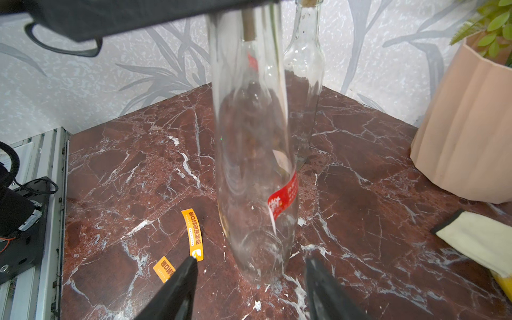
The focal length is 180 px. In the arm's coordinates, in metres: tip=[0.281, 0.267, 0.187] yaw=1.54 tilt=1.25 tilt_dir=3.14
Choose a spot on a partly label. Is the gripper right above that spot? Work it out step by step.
Partly label: at (189, 215)
Going straight down, the gripper lands at: (262, 314)
Gap right in the picture ≈ -0.112 m
Gap up in the picture ≈ 0.114 m
Picture right, in the arm's axes = (cos(yaw), sin(yaw)) = (cos(1.54), sin(1.54)) = (0.031, 1.000)
Picture up, in the arm's axes = (-sin(yaw), cos(yaw)) = (-1.000, 0.031)
Move = gap right * picture right + gap up * picture up = -0.112 * (0.031, 1.000) + 0.114 * (-1.000, 0.031) = (-0.117, -0.108) m
Target = tip + move = (0.281, 0.267) + (-0.117, -0.108) = (0.164, 0.159) m
Distance to move = sqrt((-0.117)^2 + (-0.108)^2) = 0.159 m
Lined up (within 0.02 m)? 0.159 >= 0.02, so no
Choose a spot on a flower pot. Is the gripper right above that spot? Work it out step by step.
Flower pot: at (461, 147)
Going straight down, the gripper lands at: (262, 314)
Gap right in the picture ≈ 0.291 m
Gap up in the picture ≈ 0.165 m
Picture right, in the arm's axes = (cos(yaw), sin(yaw)) = (cos(1.54), sin(1.54)) = (0.031, 1.000)
Picture up, in the arm's axes = (-sin(yaw), cos(yaw)) = (-1.000, 0.031)
Move = gap right * picture right + gap up * picture up = 0.291 * (0.031, 1.000) + 0.165 * (-1.000, 0.031) = (-0.156, 0.296) m
Target = tip + move = (0.281, 0.267) + (-0.156, 0.296) = (0.125, 0.563) m
Distance to move = sqrt((-0.156)^2 + 0.296^2) = 0.335 m
Lined up (within 0.02 m)? 0.335 >= 0.02, so no
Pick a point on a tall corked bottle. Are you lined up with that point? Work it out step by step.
Tall corked bottle: at (304, 58)
Going straight down, the gripper lands at: (262, 314)
Gap right in the picture ≈ 0.067 m
Gap up in the picture ≈ 0.212 m
Picture right, in the arm's axes = (cos(yaw), sin(yaw)) = (cos(1.54), sin(1.54)) = (0.031, 1.000)
Picture up, in the arm's axes = (-sin(yaw), cos(yaw)) = (-1.000, 0.031)
Move = gap right * picture right + gap up * picture up = 0.067 * (0.031, 1.000) + 0.212 * (-1.000, 0.031) = (-0.210, 0.074) m
Target = tip + move = (0.281, 0.267) + (-0.210, 0.074) = (0.071, 0.341) m
Distance to move = sqrt((-0.210)^2 + 0.074^2) = 0.223 m
Lined up (within 0.02 m)? 0.223 >= 0.02, so no
